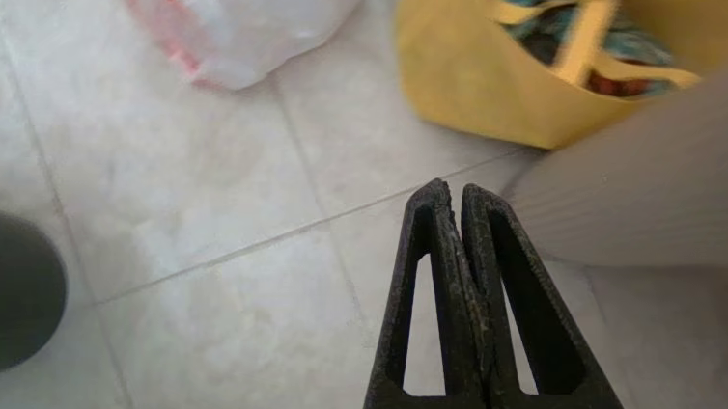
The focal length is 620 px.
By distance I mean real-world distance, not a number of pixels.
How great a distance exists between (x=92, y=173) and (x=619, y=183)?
63.0 cm

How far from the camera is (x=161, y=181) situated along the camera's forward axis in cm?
81.1

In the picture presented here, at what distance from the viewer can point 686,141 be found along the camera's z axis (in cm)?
40.3

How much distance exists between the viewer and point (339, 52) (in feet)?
2.760

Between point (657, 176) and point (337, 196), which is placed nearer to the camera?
point (657, 176)

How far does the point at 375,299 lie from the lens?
80.7 cm

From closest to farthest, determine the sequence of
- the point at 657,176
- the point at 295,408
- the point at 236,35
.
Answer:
the point at 657,176
the point at 236,35
the point at 295,408

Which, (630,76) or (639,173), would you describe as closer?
(639,173)

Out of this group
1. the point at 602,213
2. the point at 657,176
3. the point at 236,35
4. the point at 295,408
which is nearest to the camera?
the point at 657,176

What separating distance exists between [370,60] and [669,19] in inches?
14.79

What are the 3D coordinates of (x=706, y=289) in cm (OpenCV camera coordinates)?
(48.2, 12.0, 83.7)

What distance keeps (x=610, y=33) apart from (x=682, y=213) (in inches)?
11.58

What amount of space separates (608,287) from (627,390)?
5.54 inches

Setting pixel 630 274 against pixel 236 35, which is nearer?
pixel 236 35

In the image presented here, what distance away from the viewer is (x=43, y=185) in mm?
802

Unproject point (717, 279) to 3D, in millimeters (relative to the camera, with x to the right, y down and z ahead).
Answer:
(501, 106, 840)

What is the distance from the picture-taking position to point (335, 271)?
2.664 feet

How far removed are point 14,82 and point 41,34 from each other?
6.9cm

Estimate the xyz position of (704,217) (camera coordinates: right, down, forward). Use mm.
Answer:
(236, 9, 413)

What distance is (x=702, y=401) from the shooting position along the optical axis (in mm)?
820

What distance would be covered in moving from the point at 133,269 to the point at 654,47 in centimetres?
66.9

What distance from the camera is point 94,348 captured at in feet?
2.573

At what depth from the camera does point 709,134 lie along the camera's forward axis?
0.378 meters
